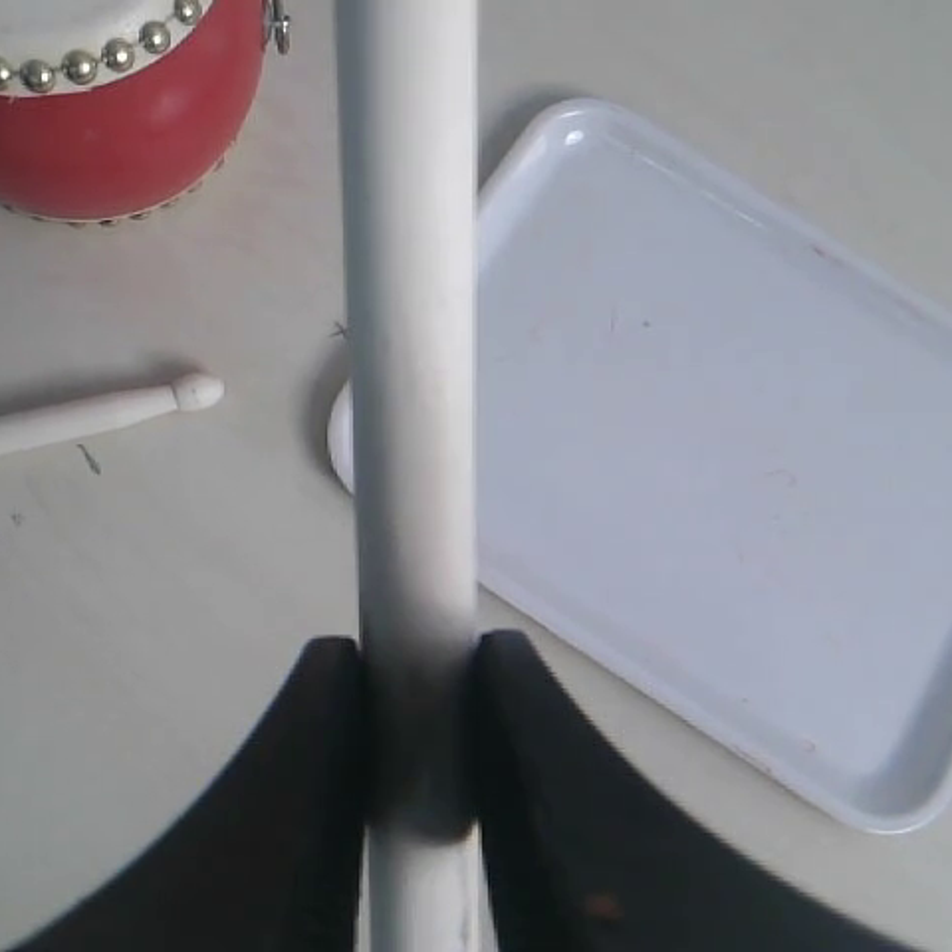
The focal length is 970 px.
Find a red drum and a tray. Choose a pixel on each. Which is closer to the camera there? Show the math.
Red drum: at (82, 110), depth ≈ 29.3 cm
Tray: at (756, 484), depth ≈ 38.2 cm
Comparison: 29.3 < 38.2
Closer to the camera: red drum
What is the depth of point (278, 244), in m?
0.39
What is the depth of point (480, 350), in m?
0.38
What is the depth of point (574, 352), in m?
0.39
